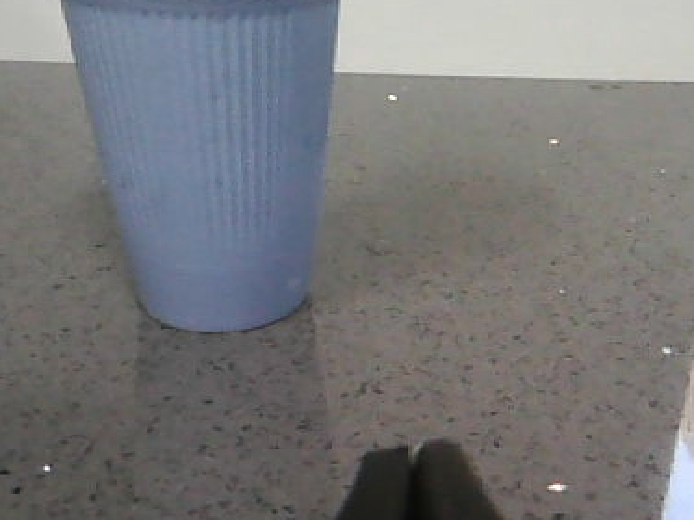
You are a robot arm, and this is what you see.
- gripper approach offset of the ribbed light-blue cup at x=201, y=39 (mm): 142
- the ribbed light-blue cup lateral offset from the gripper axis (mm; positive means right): -55
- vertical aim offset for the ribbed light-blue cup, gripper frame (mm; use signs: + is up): 43
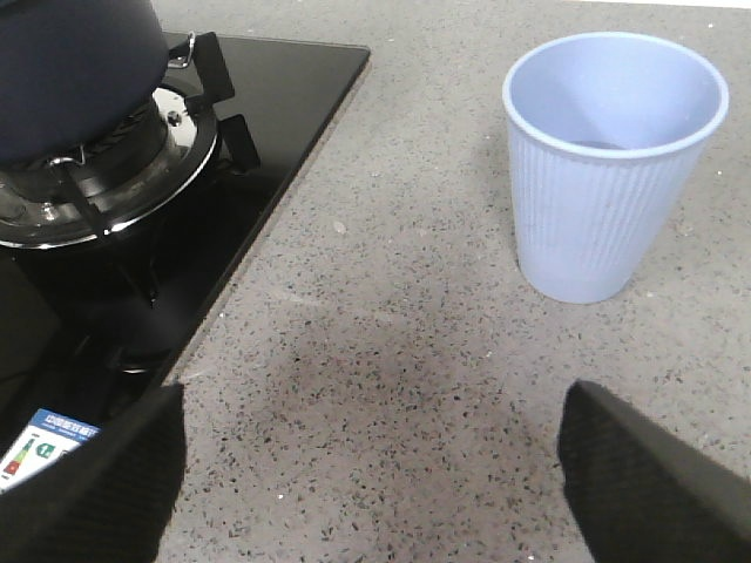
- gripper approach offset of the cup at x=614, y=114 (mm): 180
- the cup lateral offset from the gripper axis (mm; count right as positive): 112
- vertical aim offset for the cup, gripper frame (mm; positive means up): 44
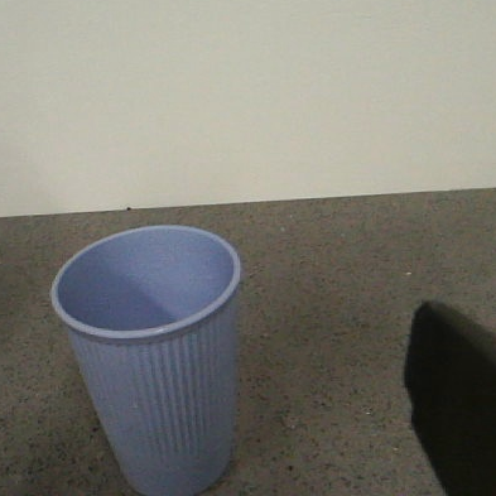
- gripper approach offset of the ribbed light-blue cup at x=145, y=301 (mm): 170
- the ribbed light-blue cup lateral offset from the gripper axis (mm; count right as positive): -22
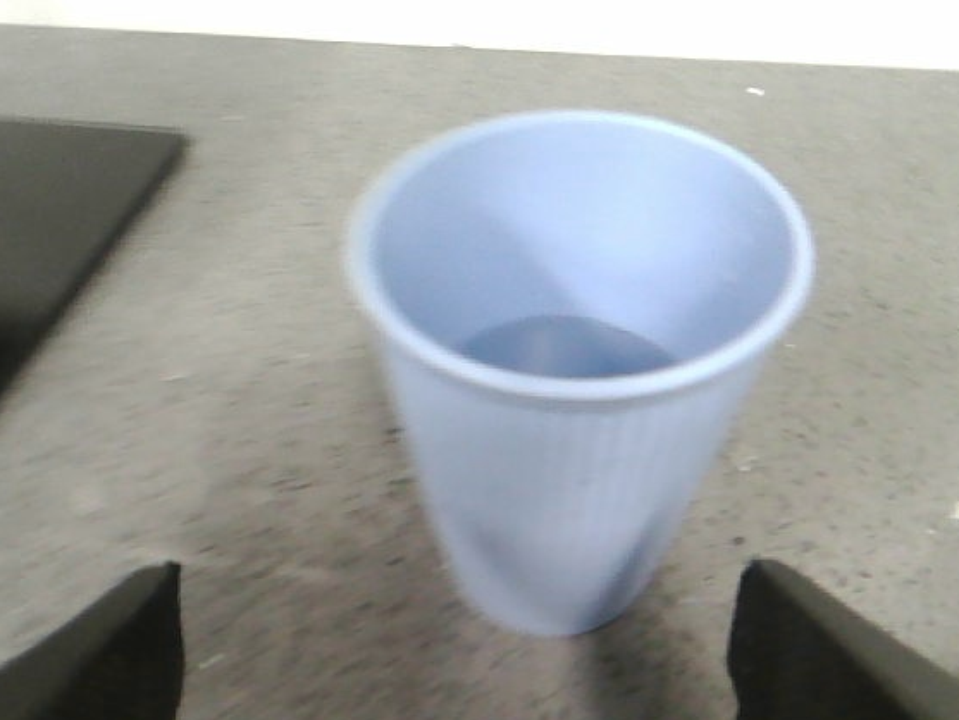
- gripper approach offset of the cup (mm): 98
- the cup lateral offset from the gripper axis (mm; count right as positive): 27
